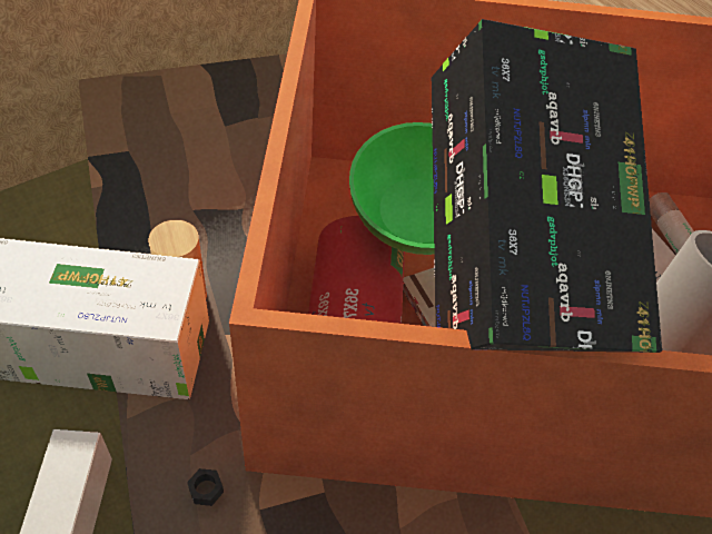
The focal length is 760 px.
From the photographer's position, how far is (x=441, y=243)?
398mm

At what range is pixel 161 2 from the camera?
0.828 metres

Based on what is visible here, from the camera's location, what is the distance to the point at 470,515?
0.479 metres

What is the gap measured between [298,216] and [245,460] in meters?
0.198

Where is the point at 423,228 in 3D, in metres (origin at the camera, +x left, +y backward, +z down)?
(-0.048, -0.538, -0.027)

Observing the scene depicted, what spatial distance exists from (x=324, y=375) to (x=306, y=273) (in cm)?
20.8

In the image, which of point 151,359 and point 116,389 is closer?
point 151,359

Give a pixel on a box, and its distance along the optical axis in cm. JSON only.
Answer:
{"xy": [542, 195], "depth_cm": 35.9}

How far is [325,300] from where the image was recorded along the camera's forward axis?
0.500 m

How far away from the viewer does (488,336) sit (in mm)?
338

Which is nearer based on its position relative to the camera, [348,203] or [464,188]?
[464,188]

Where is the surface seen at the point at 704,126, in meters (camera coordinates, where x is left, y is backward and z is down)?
(-0.279, -0.606, -0.112)

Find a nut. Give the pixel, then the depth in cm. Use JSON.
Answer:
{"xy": [198, 480], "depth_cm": 47.5}

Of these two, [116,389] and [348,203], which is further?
[348,203]

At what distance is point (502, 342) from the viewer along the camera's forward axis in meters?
0.335

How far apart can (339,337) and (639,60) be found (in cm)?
35.4

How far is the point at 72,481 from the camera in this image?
1.431 ft

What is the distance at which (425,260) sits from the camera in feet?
1.972

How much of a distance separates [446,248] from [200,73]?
0.429 m
